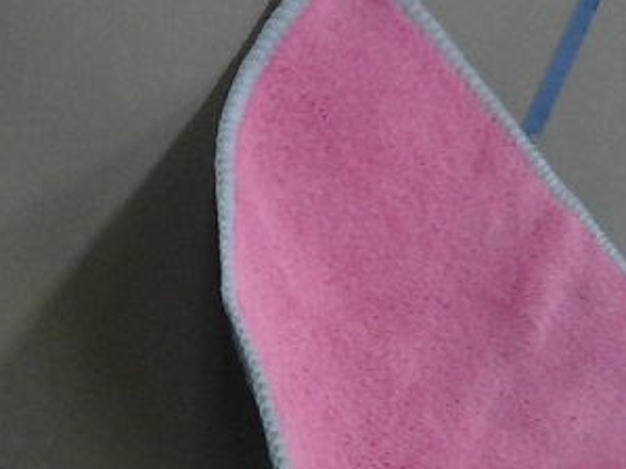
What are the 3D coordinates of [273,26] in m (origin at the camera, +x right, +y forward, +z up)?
(-0.011, 0.264, 0.056)

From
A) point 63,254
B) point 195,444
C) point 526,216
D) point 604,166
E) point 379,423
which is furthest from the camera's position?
point 604,166

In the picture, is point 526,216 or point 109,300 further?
point 526,216

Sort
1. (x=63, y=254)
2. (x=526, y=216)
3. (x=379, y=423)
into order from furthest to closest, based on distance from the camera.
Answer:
1. (x=526, y=216)
2. (x=379, y=423)
3. (x=63, y=254)

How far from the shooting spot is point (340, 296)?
28.3cm

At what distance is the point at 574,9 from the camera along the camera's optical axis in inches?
13.43

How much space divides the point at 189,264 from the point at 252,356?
0.03m

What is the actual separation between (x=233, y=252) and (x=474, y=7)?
0.380ft

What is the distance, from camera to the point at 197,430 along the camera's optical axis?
26.7 cm

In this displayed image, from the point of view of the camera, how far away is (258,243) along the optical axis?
0.27 m

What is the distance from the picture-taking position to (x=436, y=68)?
302mm

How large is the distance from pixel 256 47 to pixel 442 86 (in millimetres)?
70

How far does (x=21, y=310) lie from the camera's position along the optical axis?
0.23m

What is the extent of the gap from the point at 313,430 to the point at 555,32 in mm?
162

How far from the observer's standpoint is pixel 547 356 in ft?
1.13

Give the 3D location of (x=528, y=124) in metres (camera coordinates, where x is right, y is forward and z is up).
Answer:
(0.073, 0.334, 0.037)

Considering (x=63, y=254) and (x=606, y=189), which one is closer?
(x=63, y=254)

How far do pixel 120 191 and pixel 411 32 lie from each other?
0.347 feet

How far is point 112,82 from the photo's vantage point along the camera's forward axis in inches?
9.45

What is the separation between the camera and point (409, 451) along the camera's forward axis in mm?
299

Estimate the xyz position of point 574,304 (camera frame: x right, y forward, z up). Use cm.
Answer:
(9.4, 35.2, -2.5)

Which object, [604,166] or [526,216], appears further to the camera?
[604,166]
